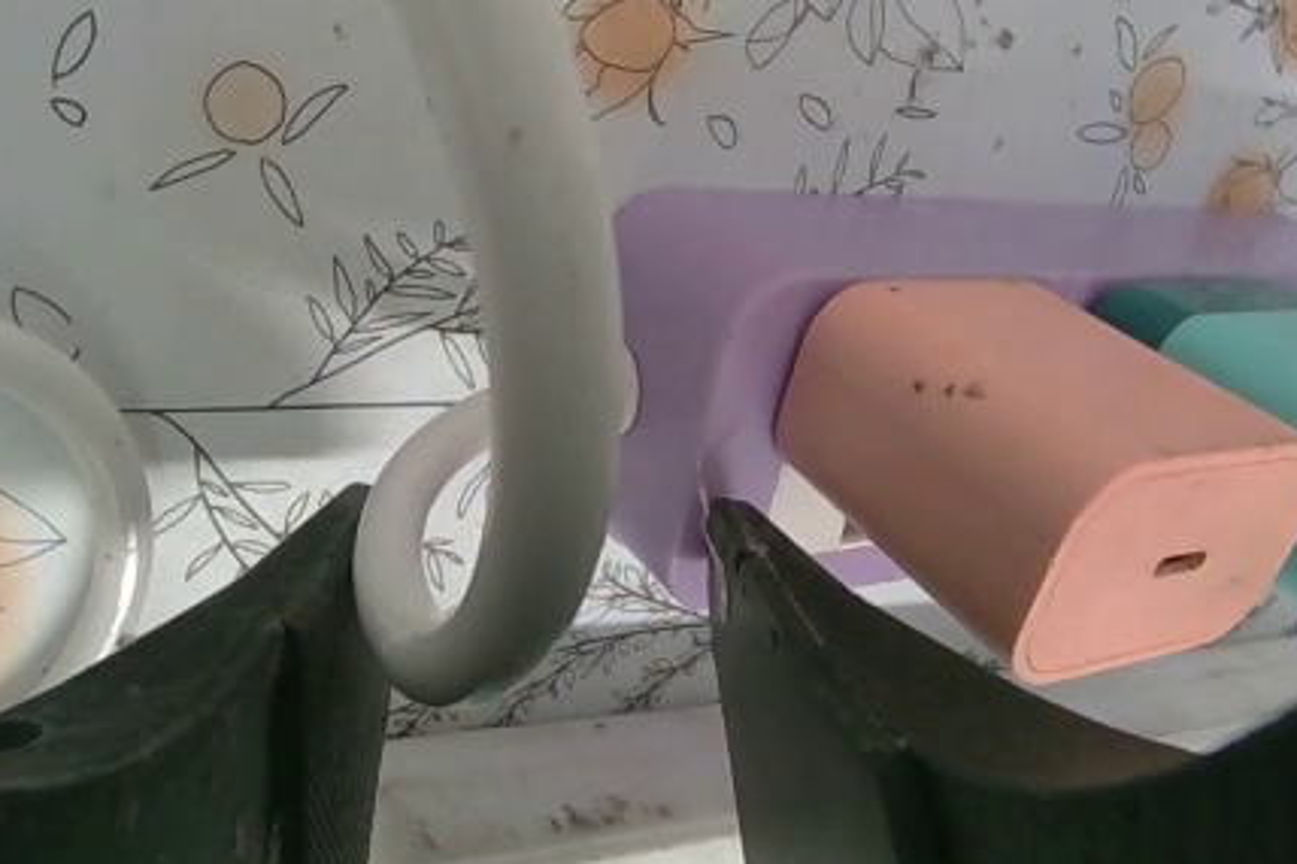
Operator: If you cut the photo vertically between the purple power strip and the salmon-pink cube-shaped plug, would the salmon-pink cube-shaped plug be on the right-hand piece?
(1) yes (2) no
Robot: 1
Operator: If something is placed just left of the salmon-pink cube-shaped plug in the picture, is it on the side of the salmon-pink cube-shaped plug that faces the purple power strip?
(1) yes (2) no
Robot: 1
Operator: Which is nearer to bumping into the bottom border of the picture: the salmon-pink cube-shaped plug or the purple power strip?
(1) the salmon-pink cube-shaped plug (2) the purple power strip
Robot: 1
